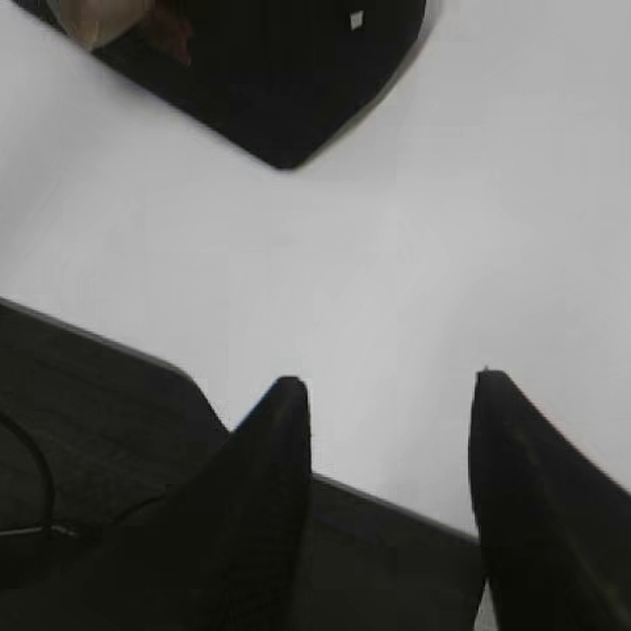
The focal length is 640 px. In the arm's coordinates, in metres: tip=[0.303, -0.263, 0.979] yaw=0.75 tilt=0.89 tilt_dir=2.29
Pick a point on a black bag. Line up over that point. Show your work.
Black bag: at (293, 78)
Spot straight below the gripper: (375, 540)
Error right in the image ≈ -0.045 m
Error up in the image ≈ 0.235 m
Image right, in the arm's axes = (cos(yaw), sin(yaw)) = (cos(0.75), sin(0.75)) = (0.732, 0.682)
Image up, in the arm's axes = (-sin(yaw), cos(yaw)) = (-0.682, 0.732)
Move = error right · image right + error up · image up = -0.045 · (0.732, 0.682) + 0.235 · (-0.682, 0.732) = (-0.193, 0.141) m
Goal = tip + move = (0.303, -0.263) + (-0.193, 0.141) = (0.110, -0.122) m
Length of the move = √((-0.193)² + 0.141²) = 0.239 m
Lined up to begin with (within 0.02 m)? 0.239 ≥ 0.02, so no
